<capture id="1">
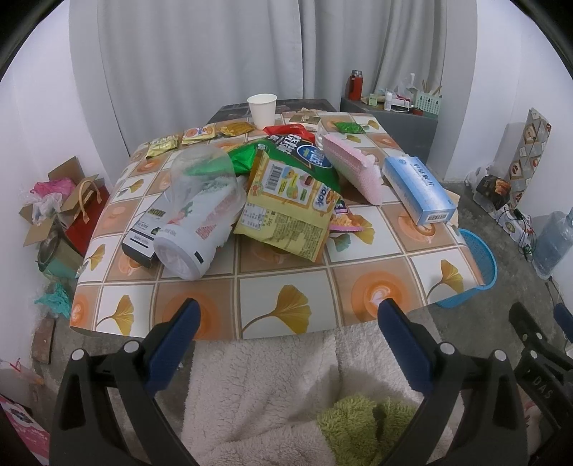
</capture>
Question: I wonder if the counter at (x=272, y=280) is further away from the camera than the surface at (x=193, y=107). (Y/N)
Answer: N

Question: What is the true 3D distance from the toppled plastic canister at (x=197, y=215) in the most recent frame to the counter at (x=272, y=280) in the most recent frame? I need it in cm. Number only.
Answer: 10.3

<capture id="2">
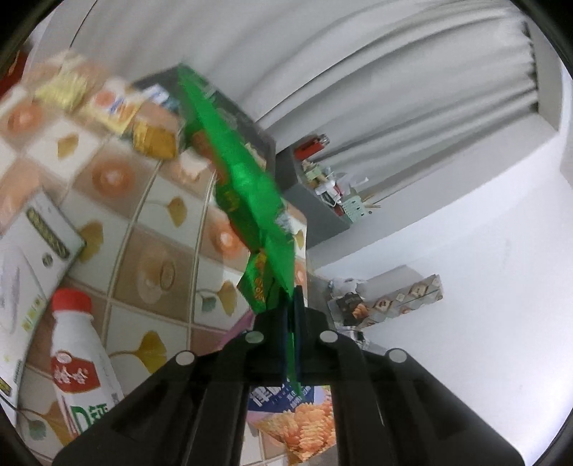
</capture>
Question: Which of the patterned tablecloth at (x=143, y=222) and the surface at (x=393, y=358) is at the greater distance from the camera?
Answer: patterned tablecloth at (x=143, y=222)

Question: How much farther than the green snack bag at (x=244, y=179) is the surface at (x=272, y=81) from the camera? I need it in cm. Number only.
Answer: 63.9

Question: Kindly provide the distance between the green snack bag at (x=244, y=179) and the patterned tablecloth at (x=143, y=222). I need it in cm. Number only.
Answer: 19.9

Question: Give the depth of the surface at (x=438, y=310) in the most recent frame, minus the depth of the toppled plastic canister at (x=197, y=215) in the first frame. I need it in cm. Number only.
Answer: 112.8

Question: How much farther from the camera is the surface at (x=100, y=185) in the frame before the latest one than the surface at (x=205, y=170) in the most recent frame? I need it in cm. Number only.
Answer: 50.2

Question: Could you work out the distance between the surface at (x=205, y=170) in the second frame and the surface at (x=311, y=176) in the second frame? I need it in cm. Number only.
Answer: 79.1

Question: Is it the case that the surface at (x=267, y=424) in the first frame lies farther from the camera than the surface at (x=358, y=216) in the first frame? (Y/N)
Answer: N

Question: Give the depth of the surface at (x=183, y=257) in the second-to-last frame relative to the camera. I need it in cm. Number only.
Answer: 19.2

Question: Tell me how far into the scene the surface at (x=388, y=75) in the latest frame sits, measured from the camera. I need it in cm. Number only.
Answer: 68.9

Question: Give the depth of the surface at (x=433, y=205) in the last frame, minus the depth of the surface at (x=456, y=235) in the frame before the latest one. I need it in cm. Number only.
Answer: 87.9

